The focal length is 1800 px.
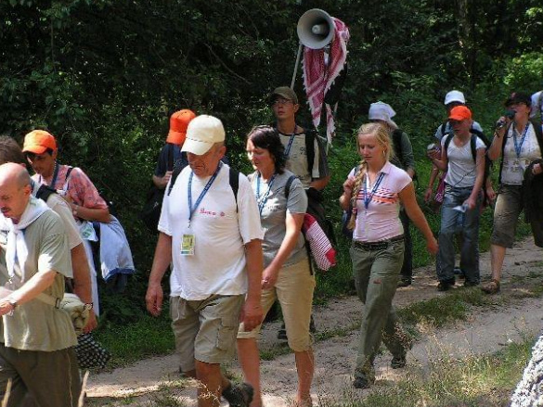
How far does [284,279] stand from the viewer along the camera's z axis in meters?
11.9

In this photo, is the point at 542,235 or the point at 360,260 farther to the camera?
the point at 542,235

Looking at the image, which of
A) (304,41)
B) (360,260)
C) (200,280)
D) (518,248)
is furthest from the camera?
(518,248)

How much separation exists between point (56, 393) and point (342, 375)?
15.5 feet

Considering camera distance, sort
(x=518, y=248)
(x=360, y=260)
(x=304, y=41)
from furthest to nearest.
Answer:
(x=518, y=248)
(x=304, y=41)
(x=360, y=260)

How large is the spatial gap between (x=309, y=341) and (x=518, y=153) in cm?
697

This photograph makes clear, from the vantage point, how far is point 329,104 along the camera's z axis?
18.7 m

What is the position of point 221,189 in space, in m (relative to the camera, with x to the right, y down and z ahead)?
(-0.28, -0.08, 10.17)

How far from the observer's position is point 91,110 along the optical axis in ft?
59.2

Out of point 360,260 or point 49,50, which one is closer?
point 360,260

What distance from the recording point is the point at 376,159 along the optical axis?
1261 centimetres

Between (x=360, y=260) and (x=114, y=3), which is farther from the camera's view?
(x=114, y=3)

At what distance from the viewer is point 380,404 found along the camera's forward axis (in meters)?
10.6

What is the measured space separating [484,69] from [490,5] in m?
2.49

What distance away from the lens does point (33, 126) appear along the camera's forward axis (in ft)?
51.3

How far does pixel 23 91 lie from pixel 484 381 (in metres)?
6.36

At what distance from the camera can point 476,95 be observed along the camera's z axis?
121ft

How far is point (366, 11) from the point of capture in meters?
28.6

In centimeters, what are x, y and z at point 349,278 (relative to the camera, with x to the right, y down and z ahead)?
(89, 86, 2049)

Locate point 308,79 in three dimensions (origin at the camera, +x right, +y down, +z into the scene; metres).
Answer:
(0.39, -1.30, 18.74)

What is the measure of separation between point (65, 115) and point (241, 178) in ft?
19.1

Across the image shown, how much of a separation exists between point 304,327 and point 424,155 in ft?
61.8

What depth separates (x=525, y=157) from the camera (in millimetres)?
18412
